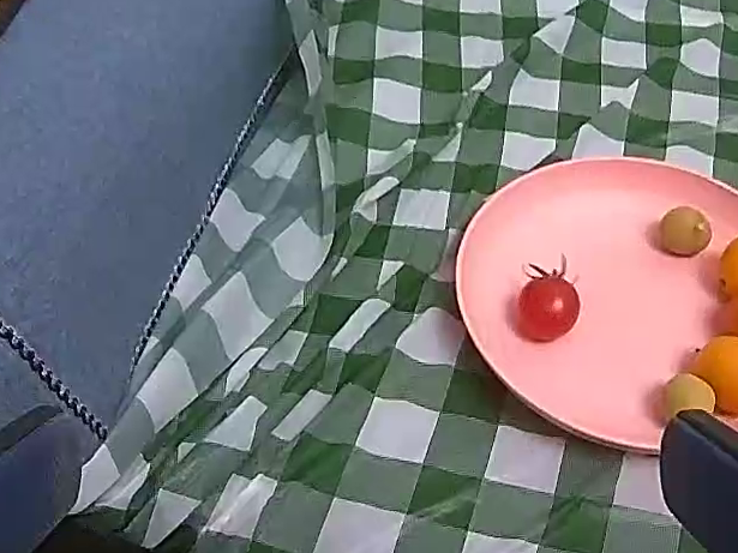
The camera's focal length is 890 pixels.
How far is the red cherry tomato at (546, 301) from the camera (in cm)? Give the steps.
Actual size ≈ 3.6 cm
Endpoints: (538, 268), (555, 339)
Size in pixels = √((555 - 538)² + (339 - 268)²) = 73 px
Distance = focal length · actual size / size in pixels = 890 · 3.6 / 73 = 43.9 cm
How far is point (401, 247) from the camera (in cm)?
48.6
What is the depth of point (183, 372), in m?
0.383
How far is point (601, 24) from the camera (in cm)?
63.3
